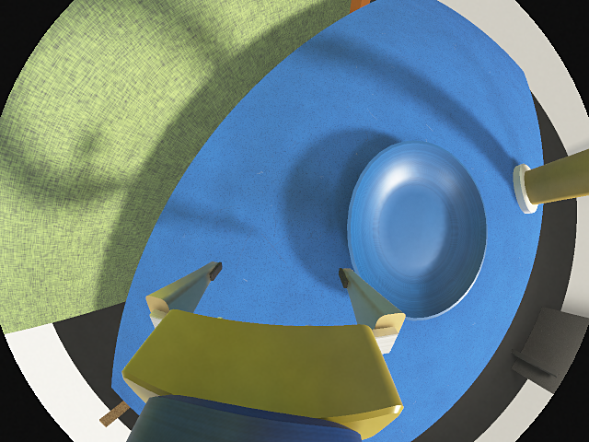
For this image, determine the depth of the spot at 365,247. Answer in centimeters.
17.1 cm, roughly.
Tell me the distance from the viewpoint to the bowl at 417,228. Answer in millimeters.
About 179 mm.
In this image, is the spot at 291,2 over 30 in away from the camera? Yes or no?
no
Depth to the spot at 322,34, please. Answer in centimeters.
I'd say 21.5 cm.
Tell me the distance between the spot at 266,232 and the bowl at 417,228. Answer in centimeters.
Around 16.1 cm, point to point.
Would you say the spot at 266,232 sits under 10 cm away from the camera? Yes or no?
no
